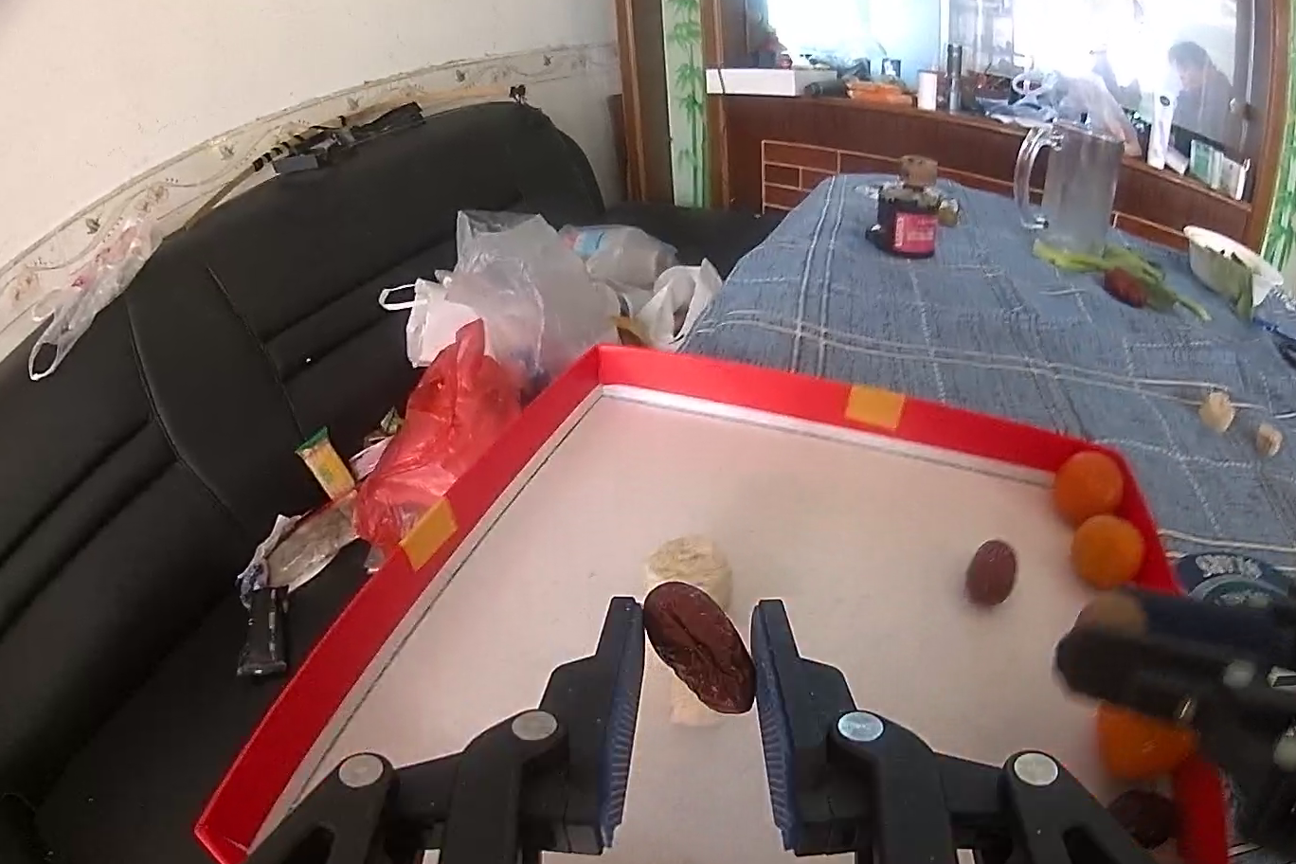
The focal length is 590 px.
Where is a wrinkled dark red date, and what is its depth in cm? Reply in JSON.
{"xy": [694, 637], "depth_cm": 11.4}
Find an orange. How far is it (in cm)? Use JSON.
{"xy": [1089, 483], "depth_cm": 20.6}
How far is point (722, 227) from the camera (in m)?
1.199
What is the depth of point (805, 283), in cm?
40.4
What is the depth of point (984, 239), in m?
0.518
